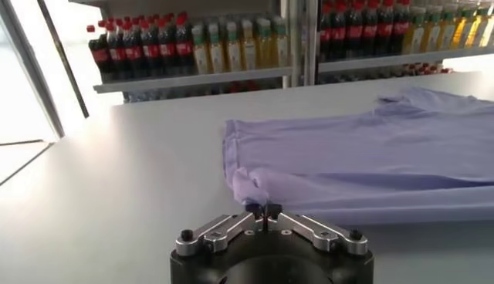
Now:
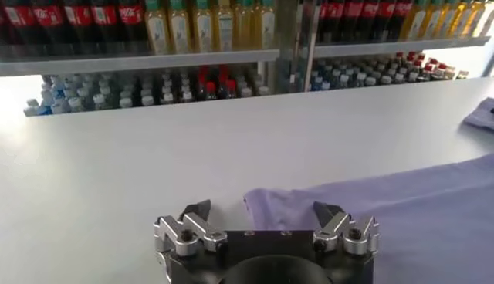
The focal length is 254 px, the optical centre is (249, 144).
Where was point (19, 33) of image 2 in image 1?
[115, 65]
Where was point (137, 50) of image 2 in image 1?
[187, 72]
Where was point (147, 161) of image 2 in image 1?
[184, 118]
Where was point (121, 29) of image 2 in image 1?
[177, 58]
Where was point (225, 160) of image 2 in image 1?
[223, 118]
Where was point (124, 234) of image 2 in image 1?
[171, 140]
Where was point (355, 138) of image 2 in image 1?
[302, 109]
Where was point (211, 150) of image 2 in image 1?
[217, 114]
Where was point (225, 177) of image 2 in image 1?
[221, 123]
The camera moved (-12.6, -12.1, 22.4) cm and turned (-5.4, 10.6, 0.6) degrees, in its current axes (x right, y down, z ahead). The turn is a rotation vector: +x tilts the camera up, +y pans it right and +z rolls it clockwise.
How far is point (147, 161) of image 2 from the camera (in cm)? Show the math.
Match in image 1: (184, 118)
Lens distortion: small
Without the rotation = (184, 118) rotated by (5.4, -10.6, -0.6) degrees = (129, 92)
Parallax in y = 92 − 161 = -69 px
Pixels from centre = 92 − 144 = -52 px
Depth = (focal length × move down − pixels from centre × move ahead) / parallax = (254 × (-12.1) − (-52) × 22.4) / (-69) = (-3073.4 − (-1164.8)) / (-69) = -1908.6 / (-69) = 27.7 cm
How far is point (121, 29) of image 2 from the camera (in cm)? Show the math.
Match in image 1: (177, 58)
Lens distortion: small
Without the rotation = (177, 58) rotated by (5.4, -10.6, -0.6) degrees = (117, 24)
Parallax in y = 24 − 29 = -5 px, too small to triangulate
Depth ≈ 77.6 cm
